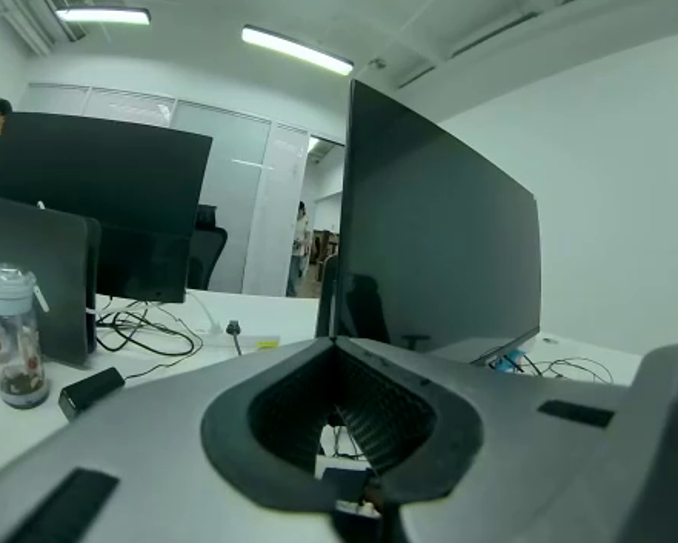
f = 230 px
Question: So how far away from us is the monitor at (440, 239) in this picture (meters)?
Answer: I'd say 0.279m.

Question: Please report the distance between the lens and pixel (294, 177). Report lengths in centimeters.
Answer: Somewhere near 261.2cm.

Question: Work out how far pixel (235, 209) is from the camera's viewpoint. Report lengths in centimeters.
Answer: Depth: 241.1cm.

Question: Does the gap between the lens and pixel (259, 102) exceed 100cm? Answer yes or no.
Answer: yes

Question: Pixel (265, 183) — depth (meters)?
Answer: Approximately 2.486m.

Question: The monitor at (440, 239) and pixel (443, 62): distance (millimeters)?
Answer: Close to 3365mm.

